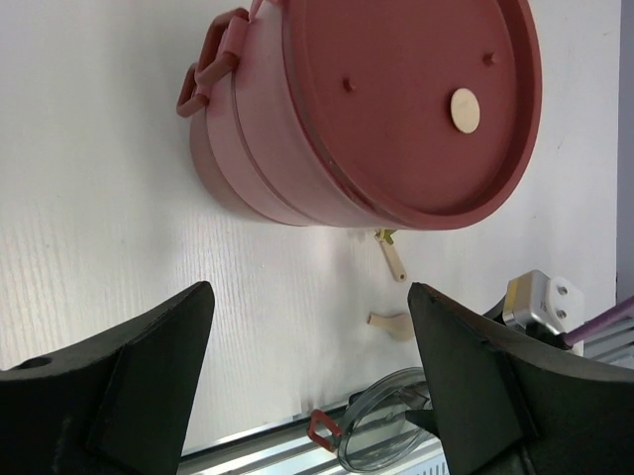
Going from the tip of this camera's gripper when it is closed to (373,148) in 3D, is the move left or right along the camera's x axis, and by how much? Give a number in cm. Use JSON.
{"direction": "right", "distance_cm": 2.5}

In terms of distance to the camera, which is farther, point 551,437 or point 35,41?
point 35,41

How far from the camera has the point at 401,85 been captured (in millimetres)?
168

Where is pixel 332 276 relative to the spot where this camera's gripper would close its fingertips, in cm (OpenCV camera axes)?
(1.7, 1.9, 26.8)

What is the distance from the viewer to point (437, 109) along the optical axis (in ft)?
0.584

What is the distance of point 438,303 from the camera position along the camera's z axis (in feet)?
0.387

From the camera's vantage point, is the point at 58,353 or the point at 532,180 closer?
the point at 58,353

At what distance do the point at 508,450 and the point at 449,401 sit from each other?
3.3 cm

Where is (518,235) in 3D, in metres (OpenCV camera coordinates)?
(0.293, -0.009, 0.562)

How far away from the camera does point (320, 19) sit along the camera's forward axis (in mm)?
147

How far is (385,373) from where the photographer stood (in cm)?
46.0

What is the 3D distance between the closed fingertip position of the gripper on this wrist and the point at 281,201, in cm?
7.8

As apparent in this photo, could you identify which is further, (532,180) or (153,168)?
(532,180)

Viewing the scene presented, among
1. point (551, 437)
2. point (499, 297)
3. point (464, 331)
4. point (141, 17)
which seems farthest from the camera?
point (499, 297)

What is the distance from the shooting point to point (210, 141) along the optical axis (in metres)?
0.260

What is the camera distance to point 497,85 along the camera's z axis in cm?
19.7

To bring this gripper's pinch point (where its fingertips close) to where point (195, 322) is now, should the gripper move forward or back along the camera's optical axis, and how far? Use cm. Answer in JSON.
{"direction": "back", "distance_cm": 2.5}

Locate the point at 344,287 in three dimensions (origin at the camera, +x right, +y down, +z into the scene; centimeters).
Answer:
(2.8, 5.1, 42.5)

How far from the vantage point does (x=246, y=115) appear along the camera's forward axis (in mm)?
190

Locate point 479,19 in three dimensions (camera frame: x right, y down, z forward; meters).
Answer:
(0.080, -0.110, 0.189)

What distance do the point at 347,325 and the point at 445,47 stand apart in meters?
0.312

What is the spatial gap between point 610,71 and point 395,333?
606 mm

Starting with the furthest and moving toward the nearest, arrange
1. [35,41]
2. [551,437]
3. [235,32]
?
1. [35,41]
2. [235,32]
3. [551,437]

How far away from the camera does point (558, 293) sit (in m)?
0.261

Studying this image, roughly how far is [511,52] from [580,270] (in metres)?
0.574

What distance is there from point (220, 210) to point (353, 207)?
22.3 centimetres

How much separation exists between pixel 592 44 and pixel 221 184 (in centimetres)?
68.0
